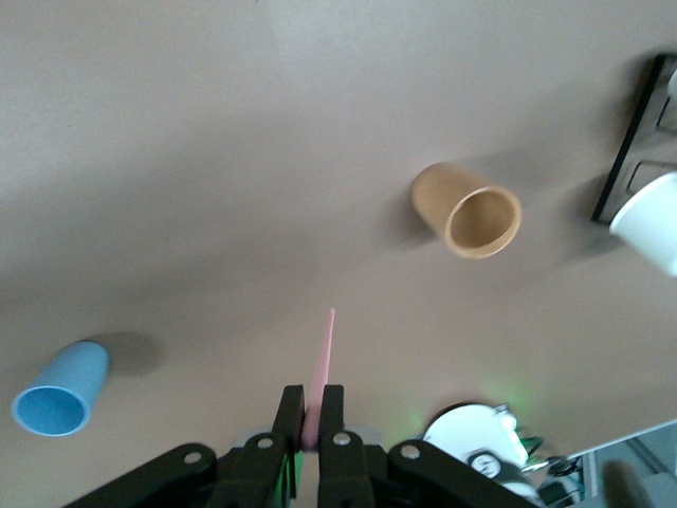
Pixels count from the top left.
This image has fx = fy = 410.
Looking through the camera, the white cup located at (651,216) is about 18.2 in away.
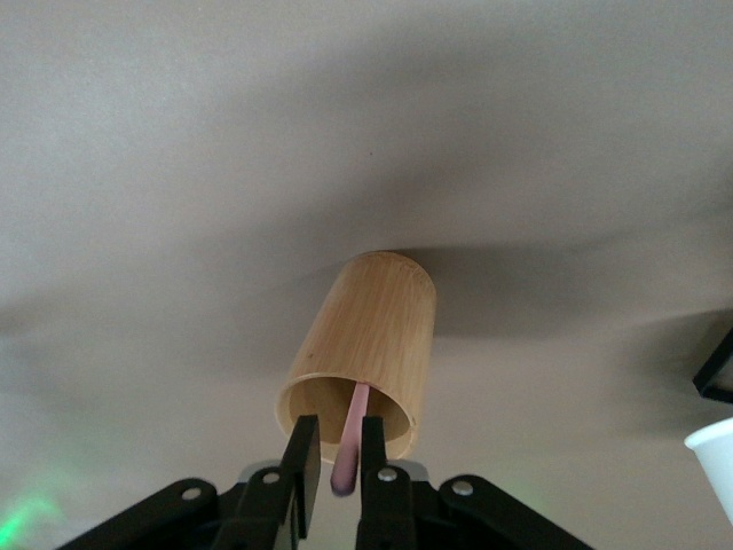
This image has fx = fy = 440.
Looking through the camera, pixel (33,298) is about 17.5 in away.
